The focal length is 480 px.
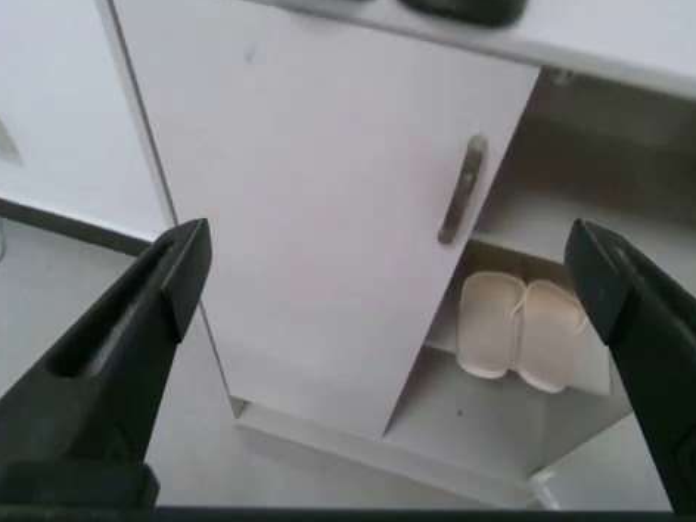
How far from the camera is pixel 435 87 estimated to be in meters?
0.310

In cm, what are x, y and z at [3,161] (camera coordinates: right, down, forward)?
(-74.6, -21.6, 106.0)

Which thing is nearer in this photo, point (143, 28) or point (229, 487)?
point (143, 28)

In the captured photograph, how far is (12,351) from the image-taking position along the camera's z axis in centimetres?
104.7

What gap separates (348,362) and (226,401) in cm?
47.8

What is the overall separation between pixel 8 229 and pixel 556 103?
4.151 feet

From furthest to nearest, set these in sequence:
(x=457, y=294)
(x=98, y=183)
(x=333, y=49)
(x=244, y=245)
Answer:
(x=98, y=183) > (x=457, y=294) > (x=244, y=245) > (x=333, y=49)

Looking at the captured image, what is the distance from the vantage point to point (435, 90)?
0.311m

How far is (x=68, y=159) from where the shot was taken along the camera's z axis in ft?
3.257

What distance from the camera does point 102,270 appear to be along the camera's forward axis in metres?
1.162

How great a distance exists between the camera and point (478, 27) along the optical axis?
280 mm

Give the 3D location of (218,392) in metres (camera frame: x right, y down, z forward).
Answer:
(-0.271, 0.276, 1.025)

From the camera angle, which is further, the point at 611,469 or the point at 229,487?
the point at 229,487

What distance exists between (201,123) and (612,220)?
0.441 meters

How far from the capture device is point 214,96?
0.359 meters

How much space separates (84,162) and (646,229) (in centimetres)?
99.1

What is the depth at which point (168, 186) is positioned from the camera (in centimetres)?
45.0

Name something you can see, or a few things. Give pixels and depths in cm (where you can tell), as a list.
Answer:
- shelf [440, 359]
- cream slippers [524, 333]: 69.3 cm
- closed door [317, 216]: 43.3 cm
- handle [462, 189]: 35.6 cm
